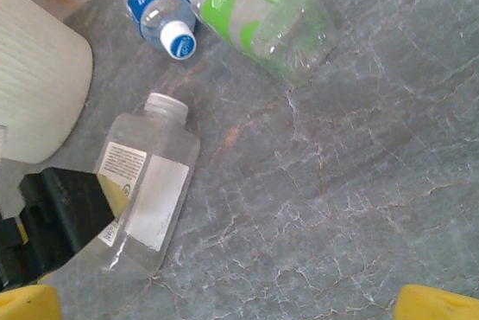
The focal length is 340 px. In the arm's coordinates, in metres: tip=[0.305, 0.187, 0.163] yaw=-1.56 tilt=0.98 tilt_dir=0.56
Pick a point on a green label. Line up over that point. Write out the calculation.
Green label: at (217, 8)
Going straight down, the gripper lands at: (375, 294)
Error right in the picture: about -0.072 m
Error up in the picture: about 0.214 m
Picture right, in the arm's axes = (cos(yaw), sin(yaw)) = (cos(-1.56), sin(-1.56)) = (0.011, -1.000)
Picture up, in the arm's axes = (-sin(yaw), cos(yaw)) = (1.000, 0.011)
Move = error right * picture right + error up * picture up = -0.072 * (0.011, -1.000) + 0.214 * (1.000, 0.011) = (0.213, 0.074) m
Goal = tip + move = (0.305, 0.187) + (0.213, 0.074) = (0.518, 0.261) m
Length of the move = sqrt(0.213^2 + 0.074^2) = 0.225 m
Already lined up (within 0.02 m)? 0.225 >= 0.02, so no
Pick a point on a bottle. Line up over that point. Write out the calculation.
Bottle: at (156, 3)
Going straight down, the gripper lands at: (375, 294)
Error right in the picture: about -0.145 m
Error up in the picture: about 0.264 m
Picture right, in the arm's axes = (cos(yaw), sin(yaw)) = (cos(-1.56), sin(-1.56)) = (0.011, -1.000)
Picture up, in the arm's axes = (-sin(yaw), cos(yaw)) = (1.000, 0.011)
Move = error right * picture right + error up * picture up = -0.145 * (0.011, -1.000) + 0.264 * (1.000, 0.011) = (0.262, 0.148) m
Goal = tip + move = (0.305, 0.187) + (0.262, 0.148) = (0.567, 0.335) m
Length of the move = sqrt(0.262^2 + 0.148^2) = 0.301 m
Already lined up (within 0.02 m)? 0.301 >= 0.02, so no
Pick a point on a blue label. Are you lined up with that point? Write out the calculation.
Blue label: at (183, 46)
Going straight down, the gripper lands at: (375, 294)
Error right in the picture: about -0.136 m
Error up in the picture: about 0.226 m
Picture right, in the arm's axes = (cos(yaw), sin(yaw)) = (cos(-1.56), sin(-1.56)) = (0.011, -1.000)
Picture up, in the arm's axes = (-sin(yaw), cos(yaw)) = (1.000, 0.011)
Move = error right * picture right + error up * picture up = -0.136 * (0.011, -1.000) + 0.226 * (1.000, 0.011) = (0.225, 0.138) m
Goal = tip + move = (0.305, 0.187) + (0.225, 0.138) = (0.530, 0.325) m
Length of the move = sqrt(0.225^2 + 0.138^2) = 0.264 m
Lined up (within 0.02 m)? 0.264 >= 0.02, so no
